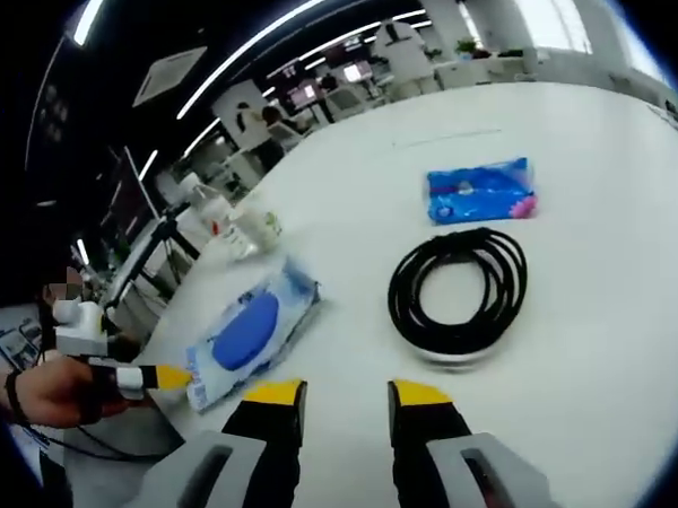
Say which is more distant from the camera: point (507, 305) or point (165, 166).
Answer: That's point (165, 166).
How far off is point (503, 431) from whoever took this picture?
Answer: 8.7 cm.
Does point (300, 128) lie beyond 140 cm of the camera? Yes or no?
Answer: yes
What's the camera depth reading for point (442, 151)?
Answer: About 35.8 cm.
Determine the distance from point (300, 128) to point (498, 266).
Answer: That's roughly 299.7 cm.
